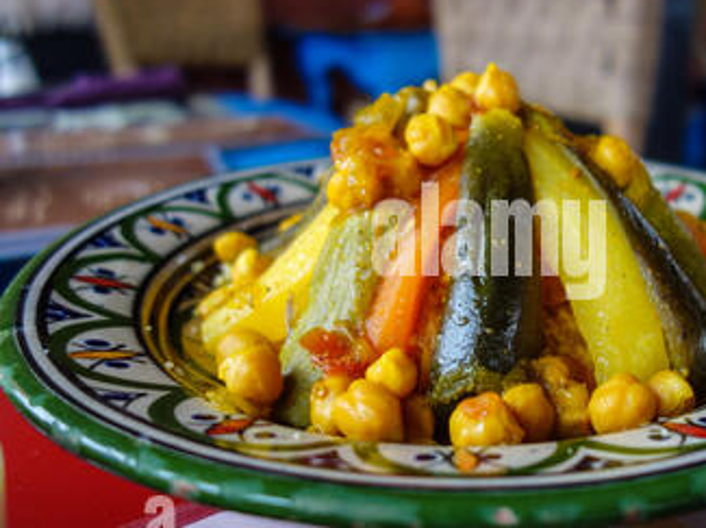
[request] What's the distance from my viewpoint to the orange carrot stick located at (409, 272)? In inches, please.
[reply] 9.7 in.
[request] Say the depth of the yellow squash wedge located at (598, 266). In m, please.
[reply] 0.247 m.
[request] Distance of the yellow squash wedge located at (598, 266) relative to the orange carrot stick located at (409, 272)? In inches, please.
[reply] 1.7 in.
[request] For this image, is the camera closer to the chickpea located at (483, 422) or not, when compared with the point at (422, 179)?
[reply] Yes.
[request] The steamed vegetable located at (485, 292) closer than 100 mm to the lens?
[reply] No.
